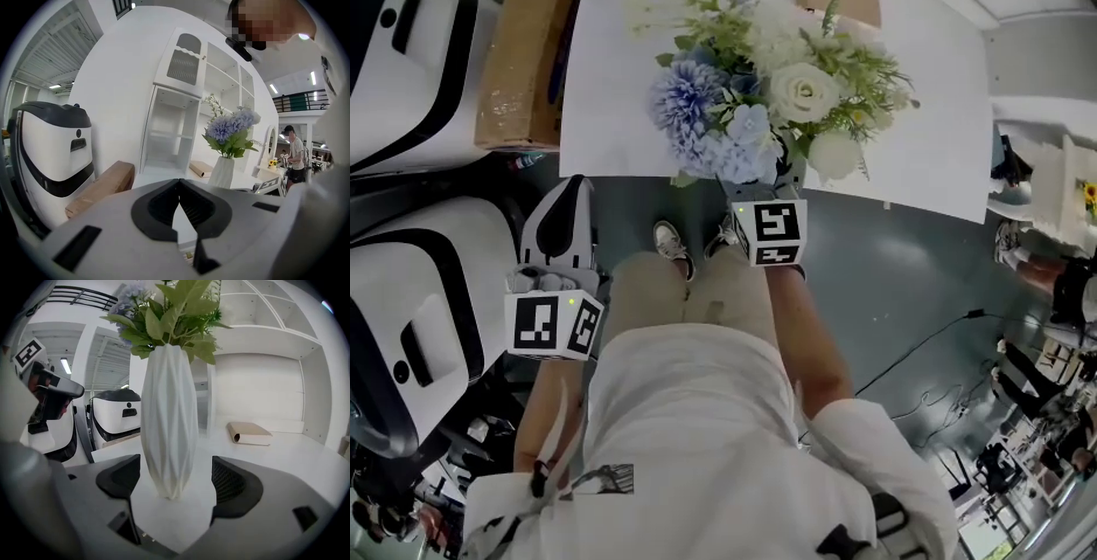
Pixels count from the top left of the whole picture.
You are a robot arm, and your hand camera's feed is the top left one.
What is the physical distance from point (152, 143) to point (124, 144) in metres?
0.251

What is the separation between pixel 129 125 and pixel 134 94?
27.9 centimetres

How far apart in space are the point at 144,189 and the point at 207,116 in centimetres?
84.0

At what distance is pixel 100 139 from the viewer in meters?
0.619

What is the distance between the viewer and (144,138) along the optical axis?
414 mm

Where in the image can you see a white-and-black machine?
[52, 154]

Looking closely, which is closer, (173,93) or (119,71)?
(173,93)

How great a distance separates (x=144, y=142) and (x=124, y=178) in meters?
0.303

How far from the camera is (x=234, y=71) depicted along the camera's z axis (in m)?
0.582

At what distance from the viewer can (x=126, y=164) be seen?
649 millimetres

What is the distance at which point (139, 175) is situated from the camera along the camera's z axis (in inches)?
16.36

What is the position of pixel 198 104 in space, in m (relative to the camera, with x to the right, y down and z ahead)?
(0.142, -0.212, 0.468)

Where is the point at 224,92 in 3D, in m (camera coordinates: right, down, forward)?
(0.524, -0.513, 0.741)

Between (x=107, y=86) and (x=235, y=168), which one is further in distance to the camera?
(x=235, y=168)

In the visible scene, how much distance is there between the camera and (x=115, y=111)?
0.619 m

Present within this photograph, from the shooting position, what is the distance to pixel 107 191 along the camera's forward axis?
303mm

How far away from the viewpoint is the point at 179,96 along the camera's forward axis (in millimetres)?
470

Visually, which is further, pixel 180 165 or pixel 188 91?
pixel 180 165
